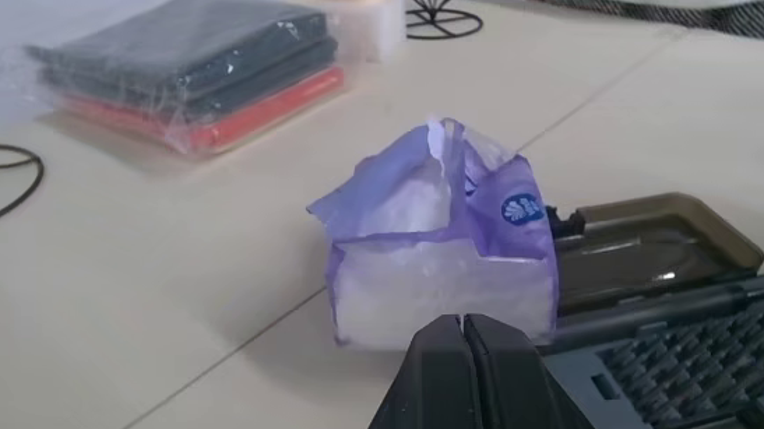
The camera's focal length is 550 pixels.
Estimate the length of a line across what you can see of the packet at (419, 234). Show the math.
Real size ≈ 10.1 cm
Endpoints: (328, 241), (551, 225)
Size in the image = sqrt((551 - 328)^2 + (241 - 225)^2) = 224 px
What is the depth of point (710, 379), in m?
0.232
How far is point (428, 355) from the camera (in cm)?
7.7
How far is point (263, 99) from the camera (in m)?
0.443
